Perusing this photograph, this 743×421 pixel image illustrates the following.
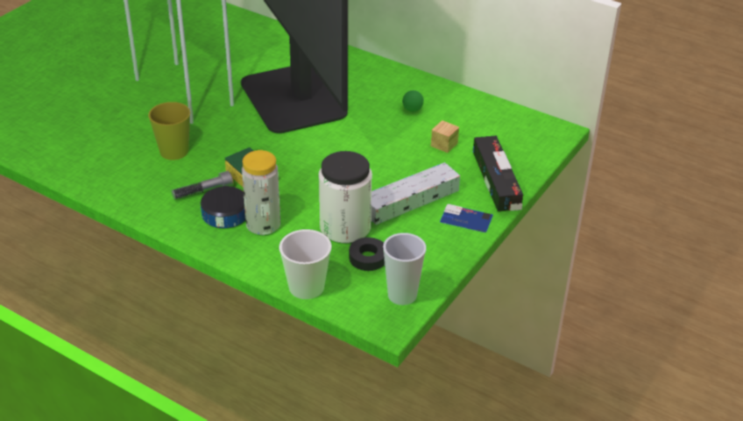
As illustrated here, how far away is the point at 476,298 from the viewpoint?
8.463 feet

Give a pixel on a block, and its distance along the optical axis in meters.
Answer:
(444, 136), 2.035 meters

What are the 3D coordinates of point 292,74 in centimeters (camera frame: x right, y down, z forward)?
(-16.3, -27.8, 217.4)

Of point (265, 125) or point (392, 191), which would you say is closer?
point (392, 191)

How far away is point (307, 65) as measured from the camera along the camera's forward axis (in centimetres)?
212.1

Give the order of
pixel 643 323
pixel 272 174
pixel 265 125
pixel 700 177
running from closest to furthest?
1. pixel 272 174
2. pixel 265 125
3. pixel 643 323
4. pixel 700 177

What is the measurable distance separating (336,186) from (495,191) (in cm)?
32.1

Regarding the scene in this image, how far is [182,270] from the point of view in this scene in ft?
9.381

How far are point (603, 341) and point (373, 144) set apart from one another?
3.151 feet

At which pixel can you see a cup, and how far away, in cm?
[306,274], 168.7 cm

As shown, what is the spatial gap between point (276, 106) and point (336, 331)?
2.036 feet

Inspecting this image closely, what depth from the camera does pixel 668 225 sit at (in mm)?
3038

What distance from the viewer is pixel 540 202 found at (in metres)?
2.301

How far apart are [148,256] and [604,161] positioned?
140.6cm

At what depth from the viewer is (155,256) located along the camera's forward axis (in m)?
2.901

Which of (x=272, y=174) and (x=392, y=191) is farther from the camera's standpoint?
(x=392, y=191)

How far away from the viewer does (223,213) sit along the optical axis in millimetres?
1846

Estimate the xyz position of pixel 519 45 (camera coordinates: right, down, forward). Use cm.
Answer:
(29.4, -32.9, 211.0)

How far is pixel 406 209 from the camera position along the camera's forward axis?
1.905 meters
